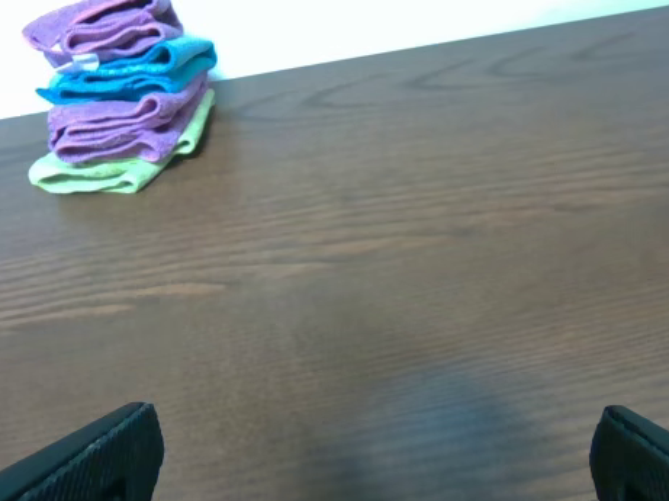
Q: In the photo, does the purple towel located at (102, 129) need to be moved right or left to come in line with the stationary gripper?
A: right
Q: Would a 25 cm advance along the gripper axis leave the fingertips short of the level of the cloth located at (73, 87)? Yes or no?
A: Yes
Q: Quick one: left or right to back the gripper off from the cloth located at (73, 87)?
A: right
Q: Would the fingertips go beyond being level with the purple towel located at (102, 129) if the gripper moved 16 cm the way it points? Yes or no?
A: No
